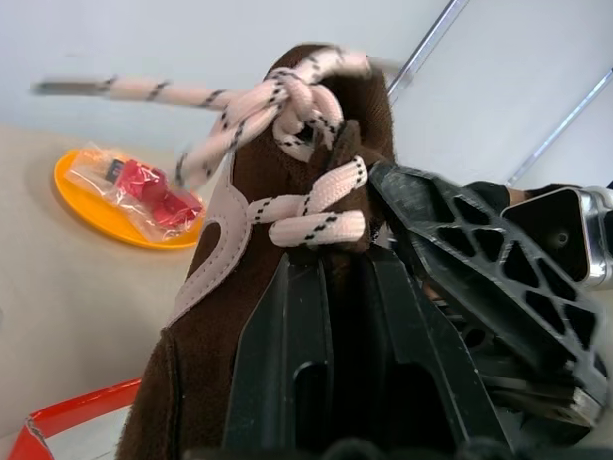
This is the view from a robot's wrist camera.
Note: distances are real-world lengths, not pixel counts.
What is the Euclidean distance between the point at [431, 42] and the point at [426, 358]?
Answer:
About 113.9 cm
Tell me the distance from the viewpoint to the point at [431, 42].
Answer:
About 103.0 cm
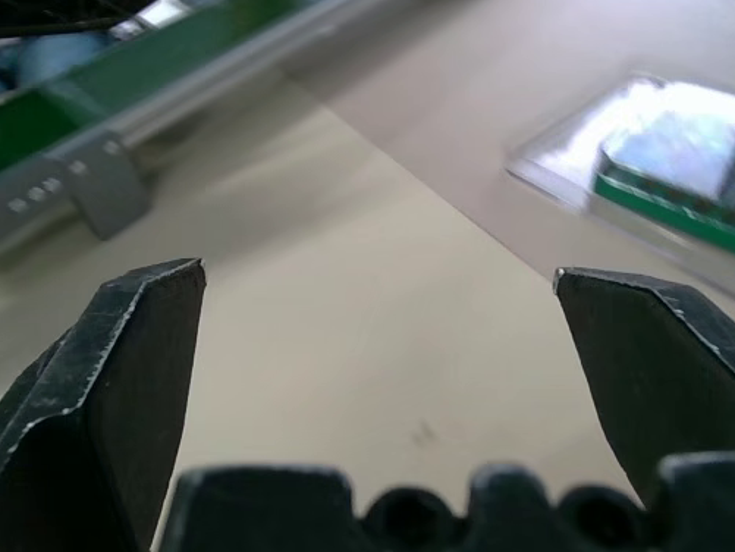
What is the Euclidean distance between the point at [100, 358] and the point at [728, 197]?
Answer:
About 35.5 cm
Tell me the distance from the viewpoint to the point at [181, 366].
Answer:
About 8.7 cm
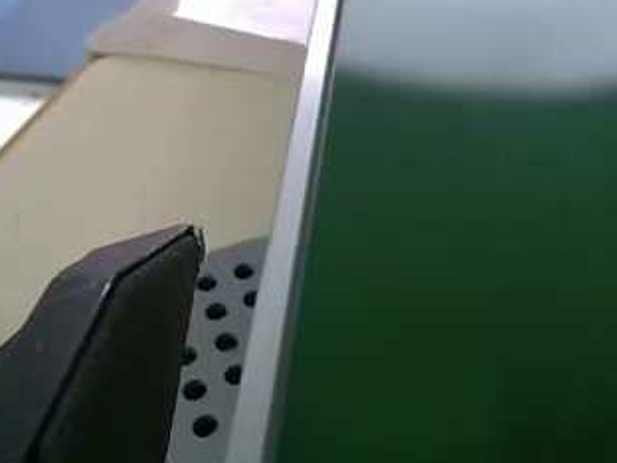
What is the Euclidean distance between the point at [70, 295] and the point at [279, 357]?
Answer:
About 5.4 cm
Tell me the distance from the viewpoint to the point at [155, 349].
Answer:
About 8.7 cm
